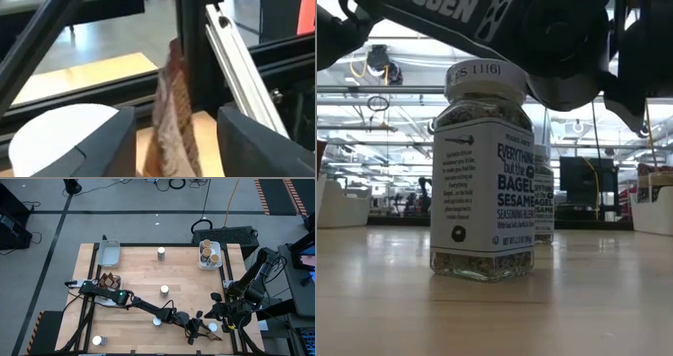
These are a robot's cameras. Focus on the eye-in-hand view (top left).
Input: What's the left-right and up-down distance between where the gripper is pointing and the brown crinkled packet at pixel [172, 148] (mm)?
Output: Move 1 millimeter to the left and 17 millimeters down.
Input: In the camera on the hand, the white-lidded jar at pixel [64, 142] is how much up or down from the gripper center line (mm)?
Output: Moving 10 millimeters down aligns it.
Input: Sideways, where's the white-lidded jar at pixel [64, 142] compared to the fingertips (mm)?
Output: About 41 millimeters to the left, I think.
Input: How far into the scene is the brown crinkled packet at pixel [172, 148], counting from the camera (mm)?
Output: It's about 126 millimeters away.
